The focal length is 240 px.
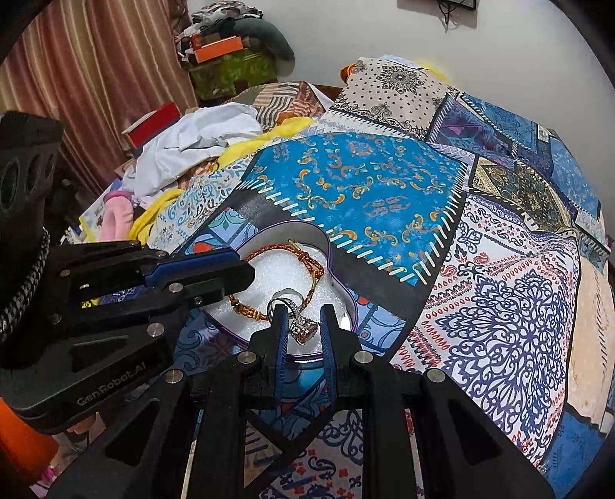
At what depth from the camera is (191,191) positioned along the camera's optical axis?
0.275 metres

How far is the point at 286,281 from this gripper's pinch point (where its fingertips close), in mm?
38

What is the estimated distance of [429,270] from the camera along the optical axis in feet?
0.578

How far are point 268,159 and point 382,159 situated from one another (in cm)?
13.1

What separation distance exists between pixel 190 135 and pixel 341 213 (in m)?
0.621

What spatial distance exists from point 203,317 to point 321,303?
0.094 m

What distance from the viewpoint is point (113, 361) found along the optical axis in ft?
0.172

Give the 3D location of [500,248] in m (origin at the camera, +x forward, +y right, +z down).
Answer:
(0.164, 0.190, -0.005)

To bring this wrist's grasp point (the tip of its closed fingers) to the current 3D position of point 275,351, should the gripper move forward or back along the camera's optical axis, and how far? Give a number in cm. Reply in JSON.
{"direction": "back", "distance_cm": 4.6}

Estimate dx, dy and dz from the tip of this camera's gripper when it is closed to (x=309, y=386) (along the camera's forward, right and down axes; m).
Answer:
(0.006, 0.005, 0.049)

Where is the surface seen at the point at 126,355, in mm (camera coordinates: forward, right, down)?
(57, -57, 33)

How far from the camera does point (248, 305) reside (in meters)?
0.150

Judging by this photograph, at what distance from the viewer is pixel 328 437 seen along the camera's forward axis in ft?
0.297

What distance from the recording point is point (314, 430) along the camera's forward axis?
95mm

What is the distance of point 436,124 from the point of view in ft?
1.273

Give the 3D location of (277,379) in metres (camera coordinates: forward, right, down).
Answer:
(0.072, -0.007, 0.042)

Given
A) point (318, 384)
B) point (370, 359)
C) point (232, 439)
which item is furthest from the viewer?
point (318, 384)

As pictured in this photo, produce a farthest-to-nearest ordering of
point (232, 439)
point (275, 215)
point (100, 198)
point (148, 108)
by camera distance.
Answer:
point (148, 108) → point (100, 198) → point (275, 215) → point (232, 439)

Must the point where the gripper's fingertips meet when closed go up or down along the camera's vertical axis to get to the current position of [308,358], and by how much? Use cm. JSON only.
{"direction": "down", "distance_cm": 1.9}

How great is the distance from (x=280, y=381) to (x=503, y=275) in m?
0.186

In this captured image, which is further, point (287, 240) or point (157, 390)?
point (287, 240)

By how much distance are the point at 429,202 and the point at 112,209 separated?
2.274ft

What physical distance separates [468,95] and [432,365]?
0.679 metres

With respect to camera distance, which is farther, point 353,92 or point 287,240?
point 353,92

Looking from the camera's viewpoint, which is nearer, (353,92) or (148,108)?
(353,92)

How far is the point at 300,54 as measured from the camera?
1.153 metres

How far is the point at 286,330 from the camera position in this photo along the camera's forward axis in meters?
0.101
